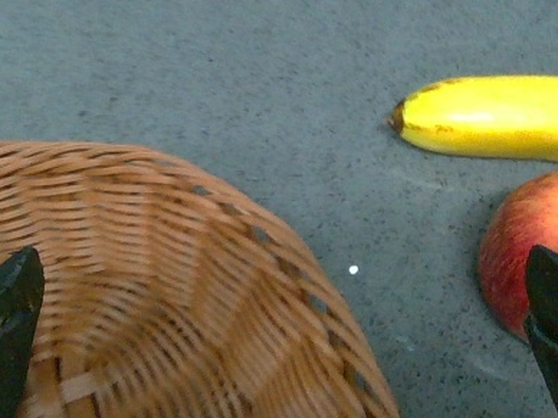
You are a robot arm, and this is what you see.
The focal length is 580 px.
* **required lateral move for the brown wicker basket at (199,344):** left
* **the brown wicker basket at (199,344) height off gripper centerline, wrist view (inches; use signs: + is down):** 5
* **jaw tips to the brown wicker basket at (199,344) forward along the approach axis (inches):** 3
